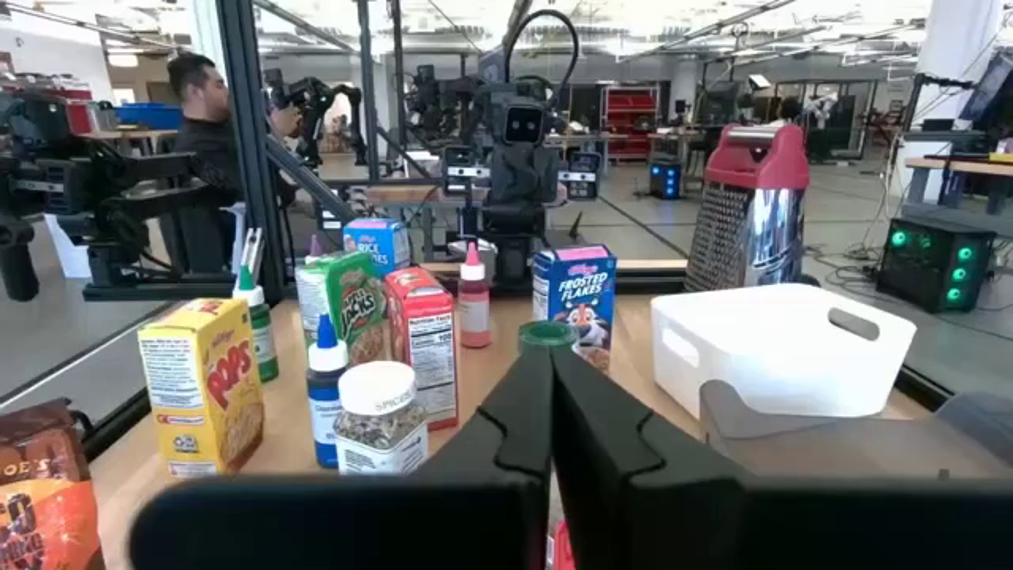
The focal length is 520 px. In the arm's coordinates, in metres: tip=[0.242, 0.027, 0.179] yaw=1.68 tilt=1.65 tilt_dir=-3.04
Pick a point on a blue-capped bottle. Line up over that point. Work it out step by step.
Blue-capped bottle: pixel (328, 350)
Where the gripper would land: below the image
Error right in the image ≈ -0.139 m
Error up in the image ≈ 0.243 m
Image right, in the arm's axes = (cos(yaw), sin(yaw)) = (cos(1.68), sin(1.68)) = (-0.109, 0.994)
Image up, in the arm's axes = (-sin(yaw), cos(yaw)) = (-0.994, -0.109)
Move = error right × image right + error up × image up = -0.139 × (-0.109, 0.994) + 0.243 × (-0.994, -0.109) = (-0.226, -0.165) m
Goal = tip + move = (0.242, 0.027) + (-0.226, -0.165) = (0.016, -0.138) m
Distance to move = √((-0.226)² + (-0.165)²) = 0.280 m
Lined up before the move (within 0.02 m)? 0.280 ≥ 0.02, so no
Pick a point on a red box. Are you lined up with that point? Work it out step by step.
Red box: pixel (420, 301)
Where the gripper would land: below the image
Error right in the image ≈ -0.078 m
Error up in the image ≈ 0.283 m
Image right, in the arm's axes = (cos(yaw), sin(yaw)) = (cos(1.68), sin(1.68)) = (-0.109, 0.994)
Image up, in the arm's axes = (-sin(yaw), cos(yaw)) = (-0.994, -0.109)
Move = error right × image right + error up × image up = -0.078 × (-0.109, 0.994) + 0.283 × (-0.994, -0.109) = (-0.273, -0.108) m
Goal = tip + move = (0.242, 0.027) + (-0.273, -0.108) = (-0.031, -0.081) m
Distance to move = √((-0.273)² + (-0.108)²) = 0.294 m
Lined up (within 0.02 m)? 0.294 ≥ 0.02, so no
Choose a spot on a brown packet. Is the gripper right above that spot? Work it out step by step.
Brown packet: pixel (48, 496)
Where the gripper would land: below the image
Error right in the image ≈ -0.235 m
Error up in the image ≈ 0.111 m
Image right, in the arm's axes = (cos(yaw), sin(yaw)) = (cos(1.68), sin(1.68)) = (-0.109, 0.994)
Image up, in the arm's axes = (-sin(yaw), cos(yaw)) = (-0.994, -0.109)
Move = error right × image right + error up × image up = -0.235 × (-0.109, 0.994) + 0.111 × (-0.994, -0.109) = (-0.085, -0.246) m
Goal = tip + move = (0.242, 0.027) + (-0.085, -0.246) = (0.157, -0.219) m
Distance to move = √((-0.085)² + (-0.246)²) = 0.260 m
Lined up (within 0.02 m)? 0.260 ≥ 0.02, so no
